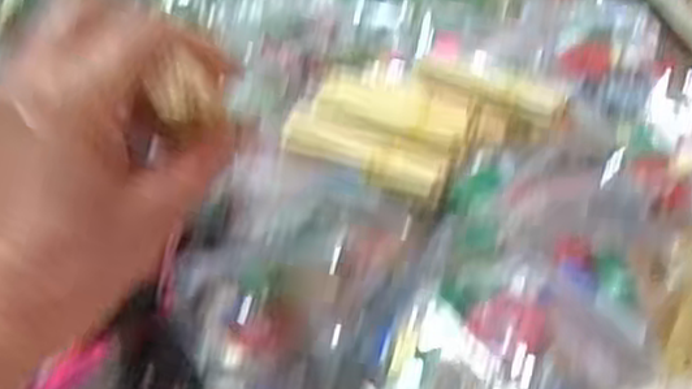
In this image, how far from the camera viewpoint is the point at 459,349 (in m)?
0.385

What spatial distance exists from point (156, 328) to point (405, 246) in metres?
0.116

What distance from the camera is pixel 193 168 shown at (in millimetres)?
353

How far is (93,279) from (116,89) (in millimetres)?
61

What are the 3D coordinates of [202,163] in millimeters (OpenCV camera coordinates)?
(-50, -11, 357)

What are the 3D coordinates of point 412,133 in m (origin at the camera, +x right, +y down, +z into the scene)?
(0.033, -0.030, 0.492)

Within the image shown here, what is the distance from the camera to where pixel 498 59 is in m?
0.570

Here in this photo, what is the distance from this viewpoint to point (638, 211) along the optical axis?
18.65 inches

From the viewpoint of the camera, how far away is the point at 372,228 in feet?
1.536

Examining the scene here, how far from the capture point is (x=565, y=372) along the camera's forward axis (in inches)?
15.30

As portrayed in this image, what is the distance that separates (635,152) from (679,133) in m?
0.031

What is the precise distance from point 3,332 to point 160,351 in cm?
11.7

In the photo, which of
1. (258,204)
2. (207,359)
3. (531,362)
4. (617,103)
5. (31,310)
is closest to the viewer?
(31,310)

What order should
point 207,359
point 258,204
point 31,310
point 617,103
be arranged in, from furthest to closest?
point 617,103 > point 258,204 > point 207,359 > point 31,310

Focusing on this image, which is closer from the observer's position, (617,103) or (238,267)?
(238,267)

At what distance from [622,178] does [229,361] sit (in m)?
0.211

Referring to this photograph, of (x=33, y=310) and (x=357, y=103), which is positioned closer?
(x=33, y=310)

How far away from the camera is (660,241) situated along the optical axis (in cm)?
46.5

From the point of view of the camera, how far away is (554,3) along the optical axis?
0.691 meters

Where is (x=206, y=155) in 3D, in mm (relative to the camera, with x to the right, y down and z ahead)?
(-49, -14, 359)

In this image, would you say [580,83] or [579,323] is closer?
[579,323]

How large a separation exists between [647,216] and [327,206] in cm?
15.2

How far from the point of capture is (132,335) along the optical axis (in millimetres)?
411
